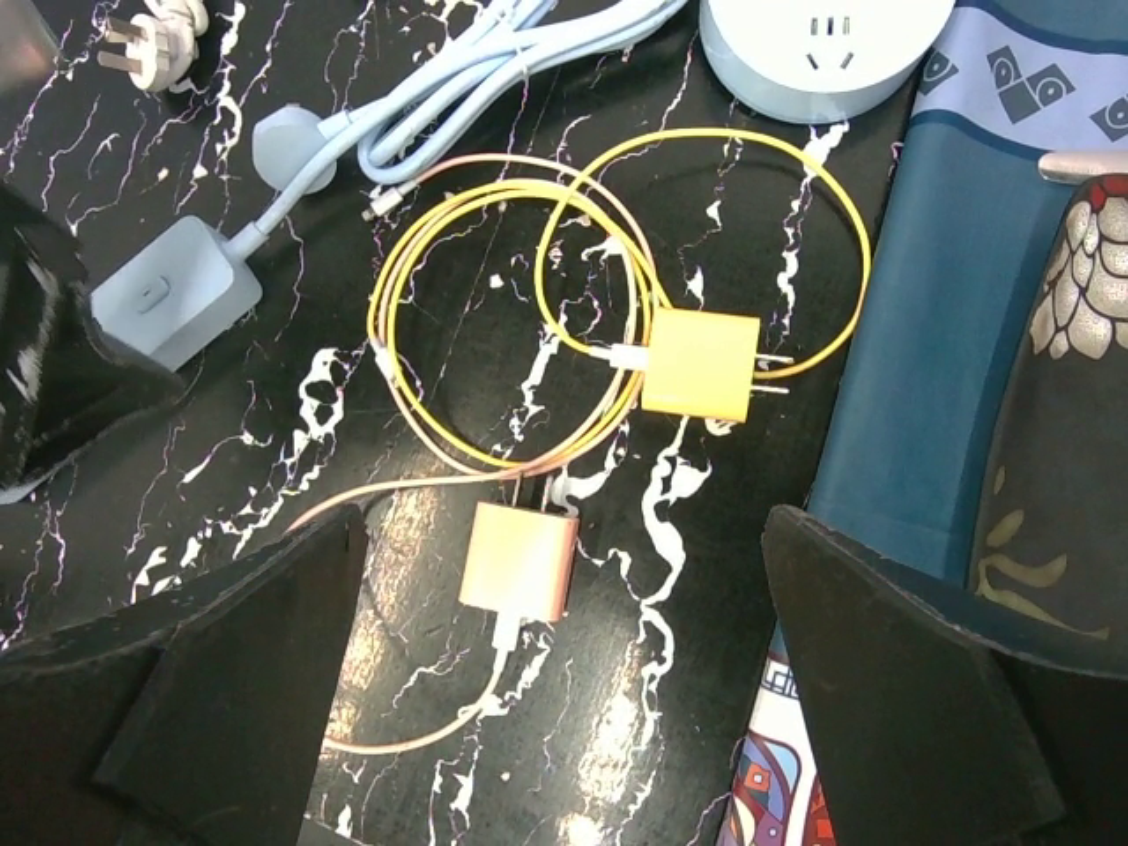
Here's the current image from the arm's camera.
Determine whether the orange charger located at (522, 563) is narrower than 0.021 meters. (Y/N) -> N
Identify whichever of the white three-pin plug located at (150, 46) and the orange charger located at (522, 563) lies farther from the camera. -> white three-pin plug
